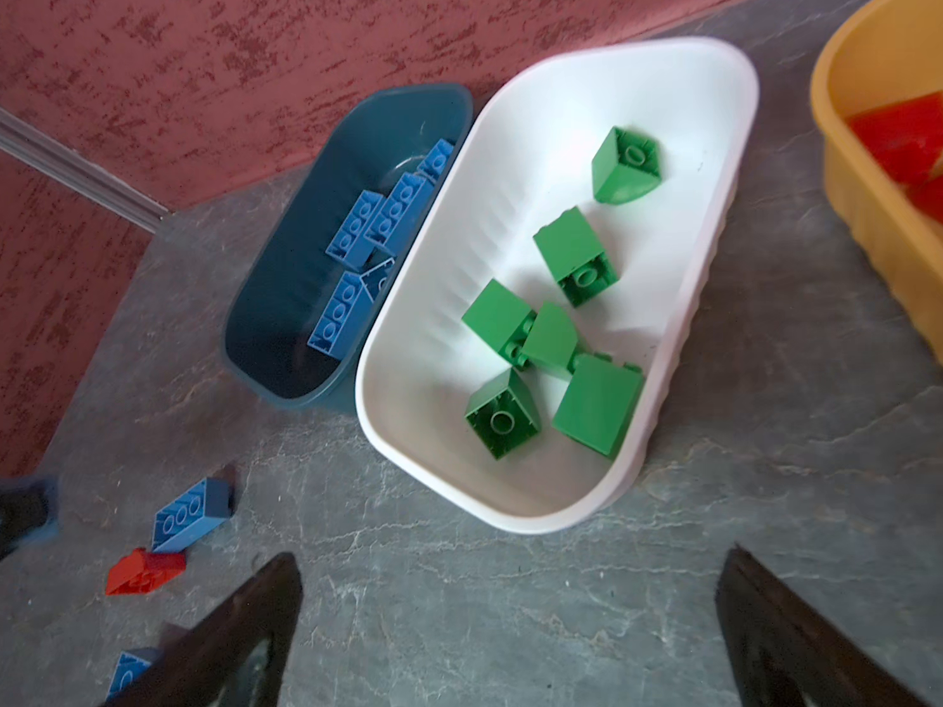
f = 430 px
If the green lego at x=626, y=177 were tagged 'small' and the white tub at x=677, y=89 tagged 'large', would the tags be wrong?
no
When resizing the outline of the white tub at x=677, y=89 to match the green lego at x=626, y=177, would a scale factor above 1 be an error?
yes
Would the green lego at x=626, y=177 be right of centre in a horizontally flipped copy of this image?
no
